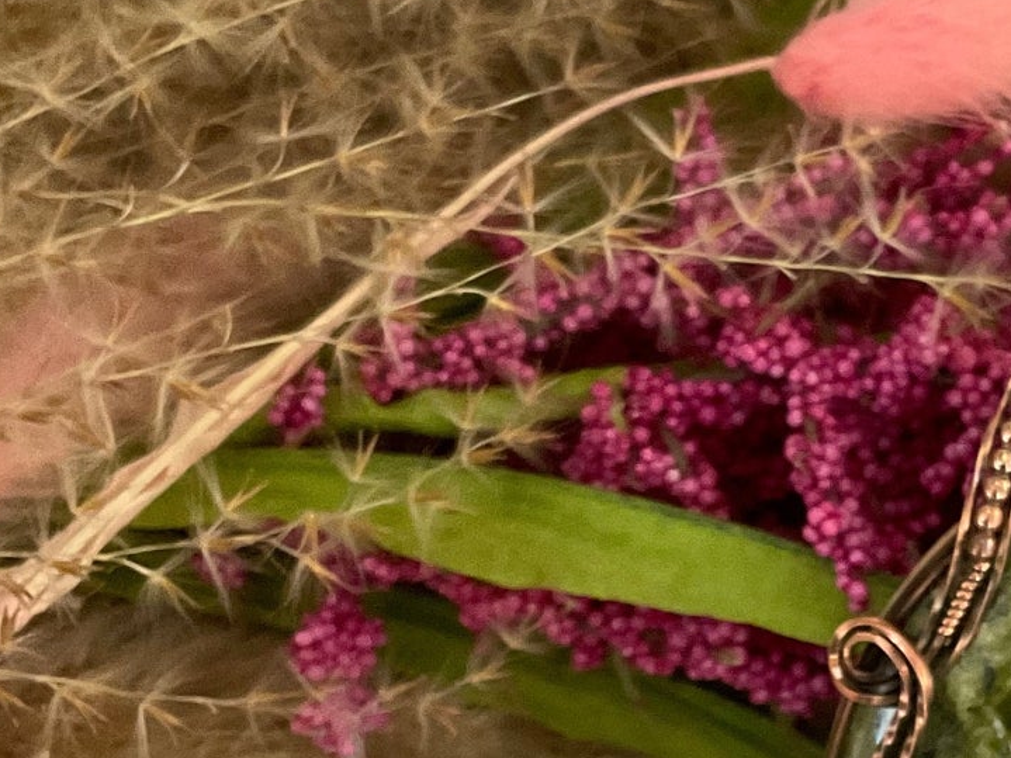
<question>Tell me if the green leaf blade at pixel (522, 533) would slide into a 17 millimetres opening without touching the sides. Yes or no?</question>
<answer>yes</answer>
